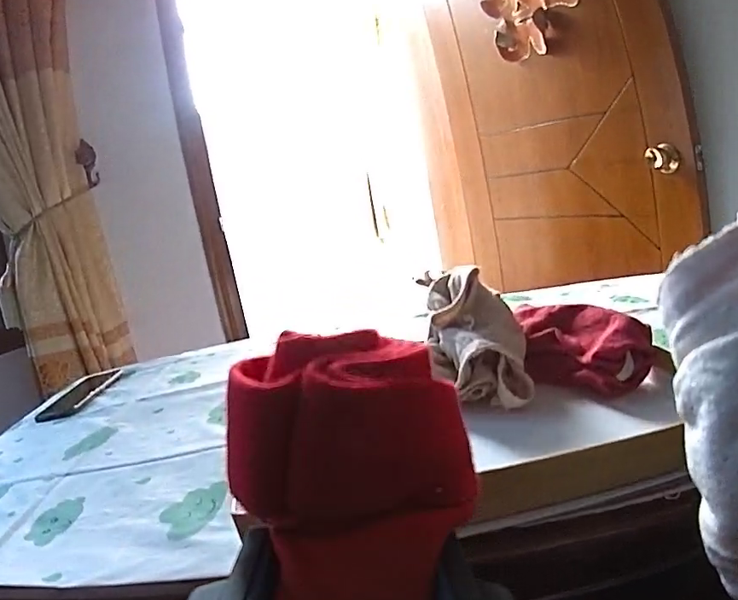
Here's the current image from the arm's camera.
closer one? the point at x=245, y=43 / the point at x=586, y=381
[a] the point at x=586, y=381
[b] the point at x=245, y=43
[a]
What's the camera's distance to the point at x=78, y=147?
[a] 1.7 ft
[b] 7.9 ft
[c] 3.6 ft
[c]
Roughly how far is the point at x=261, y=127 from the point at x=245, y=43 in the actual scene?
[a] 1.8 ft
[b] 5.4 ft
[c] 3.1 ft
[a]
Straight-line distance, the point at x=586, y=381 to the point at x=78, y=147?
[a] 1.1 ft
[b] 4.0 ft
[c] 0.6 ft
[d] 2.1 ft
[b]
